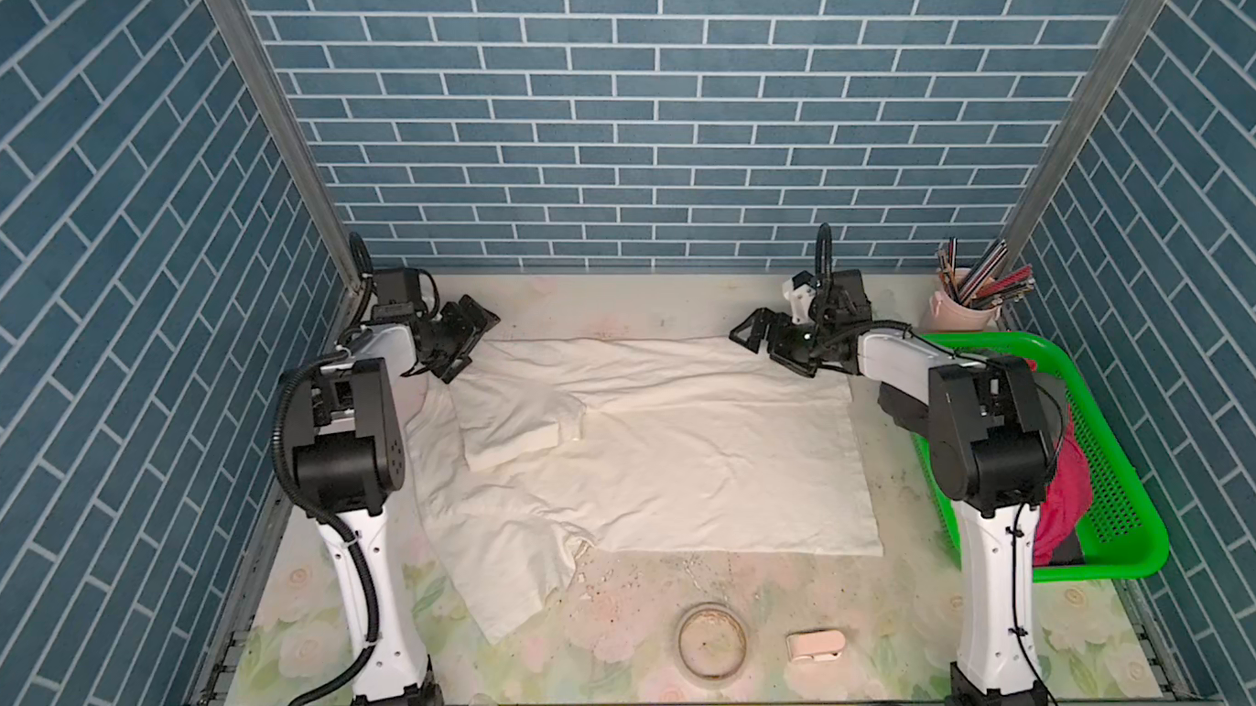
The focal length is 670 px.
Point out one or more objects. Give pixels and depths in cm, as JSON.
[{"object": "coloured pencils bundle", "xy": [984, 279], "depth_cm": 107.1}, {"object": "pink eraser block", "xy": [803, 645], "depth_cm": 80.8}]
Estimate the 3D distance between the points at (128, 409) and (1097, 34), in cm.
130.5
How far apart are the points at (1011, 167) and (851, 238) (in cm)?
27.3
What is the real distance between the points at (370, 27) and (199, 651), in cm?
84.4
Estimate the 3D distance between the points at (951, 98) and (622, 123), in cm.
49.6
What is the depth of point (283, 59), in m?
0.95
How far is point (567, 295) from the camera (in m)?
1.22
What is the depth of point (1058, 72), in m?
0.98
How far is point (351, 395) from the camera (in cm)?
61.8
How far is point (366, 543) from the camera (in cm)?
61.8
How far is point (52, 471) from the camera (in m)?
0.63
